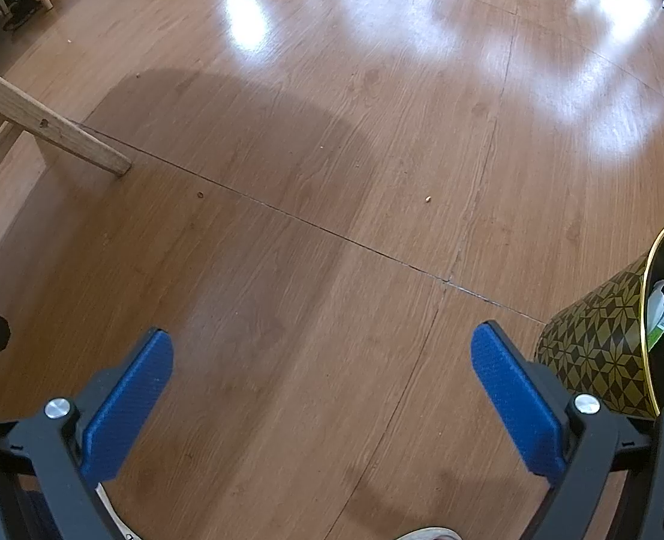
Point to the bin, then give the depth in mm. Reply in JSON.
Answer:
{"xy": [616, 350], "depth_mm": 263}

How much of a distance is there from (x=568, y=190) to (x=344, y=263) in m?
0.426

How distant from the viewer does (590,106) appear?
0.614 meters

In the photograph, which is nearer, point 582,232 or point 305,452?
point 305,452

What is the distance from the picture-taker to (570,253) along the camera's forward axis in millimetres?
513

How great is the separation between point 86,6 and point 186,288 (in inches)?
46.69

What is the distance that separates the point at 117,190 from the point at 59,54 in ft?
2.212

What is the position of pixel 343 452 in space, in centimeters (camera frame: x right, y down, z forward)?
(1.6, 23.8, 43.8)

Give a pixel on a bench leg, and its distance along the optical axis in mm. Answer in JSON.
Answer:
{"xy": [41, 121], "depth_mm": 365}

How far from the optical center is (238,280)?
513 mm

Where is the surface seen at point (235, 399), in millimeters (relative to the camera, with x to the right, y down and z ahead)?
(-127, 175, 461)

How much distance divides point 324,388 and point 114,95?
0.738m

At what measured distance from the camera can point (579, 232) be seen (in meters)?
0.522

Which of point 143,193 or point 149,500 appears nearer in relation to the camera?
point 149,500

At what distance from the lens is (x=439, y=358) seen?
0.473m

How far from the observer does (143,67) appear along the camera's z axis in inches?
26.36

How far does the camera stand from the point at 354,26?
2.256 ft

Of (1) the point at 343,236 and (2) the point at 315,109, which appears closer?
(1) the point at 343,236

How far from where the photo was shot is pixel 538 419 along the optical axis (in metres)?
0.070
